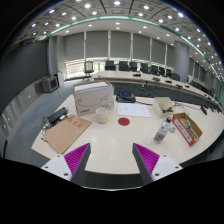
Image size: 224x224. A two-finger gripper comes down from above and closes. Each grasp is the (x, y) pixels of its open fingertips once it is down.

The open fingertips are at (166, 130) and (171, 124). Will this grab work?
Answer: No

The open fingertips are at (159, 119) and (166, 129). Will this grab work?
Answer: No

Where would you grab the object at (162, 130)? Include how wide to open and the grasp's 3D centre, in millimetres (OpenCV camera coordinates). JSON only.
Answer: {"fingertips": [[163, 118], [171, 127]], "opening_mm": 81, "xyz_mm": [304, 63, 415]}

